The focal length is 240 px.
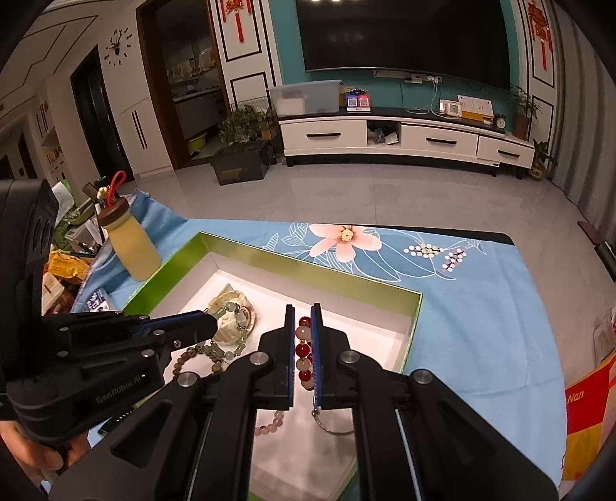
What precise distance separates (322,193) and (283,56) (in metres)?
1.189

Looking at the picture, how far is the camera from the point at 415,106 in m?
1.445

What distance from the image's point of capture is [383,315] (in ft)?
0.715

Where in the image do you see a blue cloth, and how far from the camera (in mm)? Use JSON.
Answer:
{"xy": [482, 308], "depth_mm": 225}

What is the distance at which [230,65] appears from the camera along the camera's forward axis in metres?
1.443

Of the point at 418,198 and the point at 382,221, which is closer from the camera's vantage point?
the point at 382,221

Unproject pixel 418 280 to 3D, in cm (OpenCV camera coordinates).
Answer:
(14.6, 3.8, 27.7)

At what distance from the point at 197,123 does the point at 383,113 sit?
8.236ft

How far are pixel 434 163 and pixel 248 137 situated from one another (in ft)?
4.741

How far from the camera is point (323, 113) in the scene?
1.408 meters

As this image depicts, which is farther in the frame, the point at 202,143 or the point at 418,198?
the point at 202,143

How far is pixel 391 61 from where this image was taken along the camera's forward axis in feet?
3.969

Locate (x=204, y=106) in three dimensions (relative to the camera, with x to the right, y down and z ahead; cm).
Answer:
(-141.5, -203.6, 269.6)

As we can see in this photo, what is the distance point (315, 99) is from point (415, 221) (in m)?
1.028

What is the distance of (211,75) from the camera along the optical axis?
2841 millimetres

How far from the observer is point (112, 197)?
28.1 cm

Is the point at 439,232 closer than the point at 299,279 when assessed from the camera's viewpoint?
No

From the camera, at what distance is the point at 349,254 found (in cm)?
33.0
